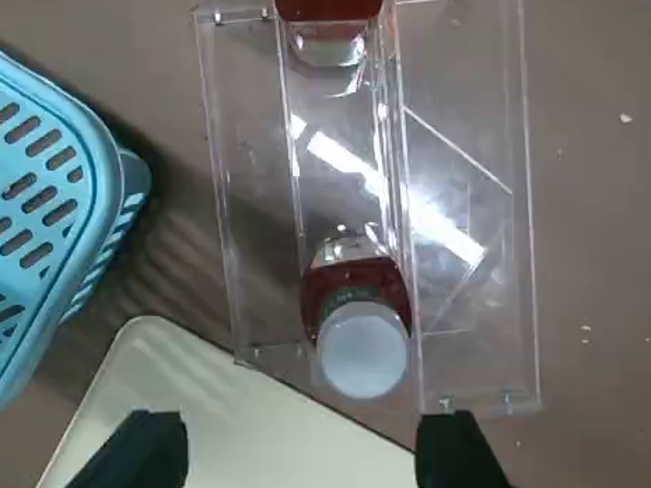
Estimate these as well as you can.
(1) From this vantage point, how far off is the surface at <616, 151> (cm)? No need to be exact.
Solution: 49
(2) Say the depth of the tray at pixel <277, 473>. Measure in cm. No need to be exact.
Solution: 53
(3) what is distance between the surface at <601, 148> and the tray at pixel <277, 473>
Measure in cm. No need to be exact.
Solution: 43
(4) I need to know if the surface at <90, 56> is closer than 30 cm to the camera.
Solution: No
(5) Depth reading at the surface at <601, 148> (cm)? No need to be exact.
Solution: 49
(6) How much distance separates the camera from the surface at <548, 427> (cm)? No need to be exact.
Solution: 52
